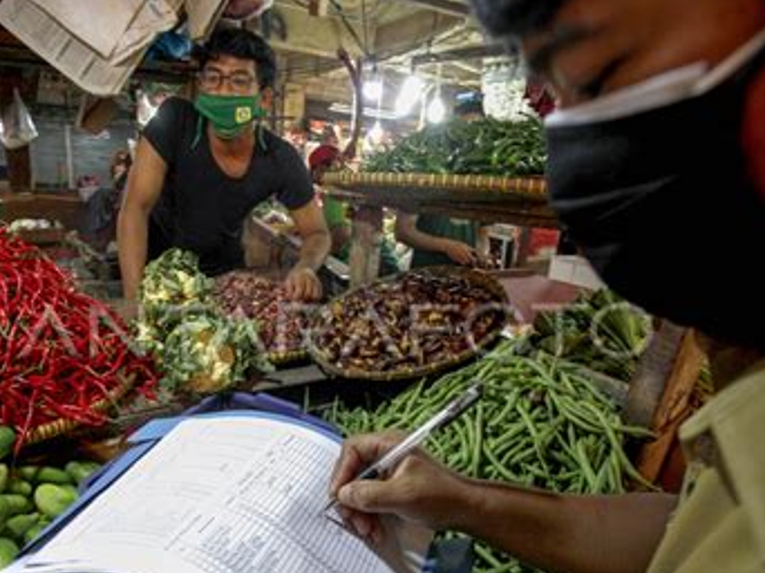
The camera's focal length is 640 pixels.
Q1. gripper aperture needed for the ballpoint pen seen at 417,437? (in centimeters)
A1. 1.0 centimeters

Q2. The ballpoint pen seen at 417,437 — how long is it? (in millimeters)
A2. 135 millimeters

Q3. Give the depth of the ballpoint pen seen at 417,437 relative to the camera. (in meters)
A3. 0.429 meters

